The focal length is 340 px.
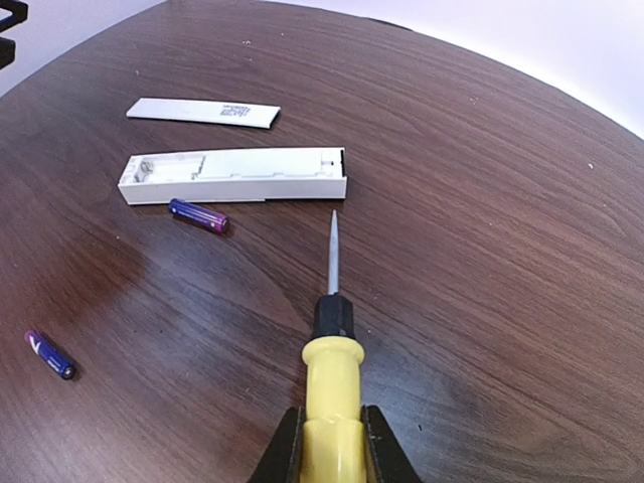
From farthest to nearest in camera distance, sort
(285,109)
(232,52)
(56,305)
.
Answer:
(232,52)
(285,109)
(56,305)

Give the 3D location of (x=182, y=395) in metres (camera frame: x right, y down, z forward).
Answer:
(-0.070, 0.076, 0.145)

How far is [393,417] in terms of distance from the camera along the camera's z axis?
14.4cm

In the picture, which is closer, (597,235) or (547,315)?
(547,315)

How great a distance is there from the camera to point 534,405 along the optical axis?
0.471 ft

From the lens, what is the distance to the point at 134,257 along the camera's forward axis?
18.9 cm

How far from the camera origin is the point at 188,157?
0.21 metres

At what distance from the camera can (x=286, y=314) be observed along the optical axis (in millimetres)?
173

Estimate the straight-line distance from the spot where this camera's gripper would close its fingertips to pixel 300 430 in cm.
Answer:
1.8

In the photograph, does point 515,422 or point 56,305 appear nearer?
point 515,422

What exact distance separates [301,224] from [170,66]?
0.936ft

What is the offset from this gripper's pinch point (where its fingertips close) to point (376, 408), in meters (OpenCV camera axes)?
(0.012, -0.008, -0.007)

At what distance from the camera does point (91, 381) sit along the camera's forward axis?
143 millimetres

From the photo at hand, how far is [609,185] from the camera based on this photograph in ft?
0.81

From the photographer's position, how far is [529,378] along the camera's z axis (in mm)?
152

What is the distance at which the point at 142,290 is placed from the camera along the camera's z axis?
17.7 centimetres

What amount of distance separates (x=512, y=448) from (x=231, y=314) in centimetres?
16.2

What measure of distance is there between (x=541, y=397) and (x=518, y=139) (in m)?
0.23

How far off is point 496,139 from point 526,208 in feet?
0.27

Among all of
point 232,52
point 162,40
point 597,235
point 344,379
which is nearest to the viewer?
point 344,379

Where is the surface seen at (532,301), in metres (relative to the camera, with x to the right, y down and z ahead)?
(0.125, 0.038, 0.179)

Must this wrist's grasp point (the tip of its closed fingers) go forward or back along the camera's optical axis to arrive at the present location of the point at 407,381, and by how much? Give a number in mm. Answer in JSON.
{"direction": "forward", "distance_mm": 62}

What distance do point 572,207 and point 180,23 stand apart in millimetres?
571

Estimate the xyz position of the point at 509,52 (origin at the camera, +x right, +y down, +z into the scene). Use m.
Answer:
(0.256, -0.261, 0.381)

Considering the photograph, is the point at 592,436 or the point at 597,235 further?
the point at 597,235

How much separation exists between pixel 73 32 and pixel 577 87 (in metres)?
0.86

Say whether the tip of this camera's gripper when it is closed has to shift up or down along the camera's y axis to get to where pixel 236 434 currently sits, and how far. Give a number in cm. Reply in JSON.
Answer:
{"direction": "down", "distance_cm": 3.6}
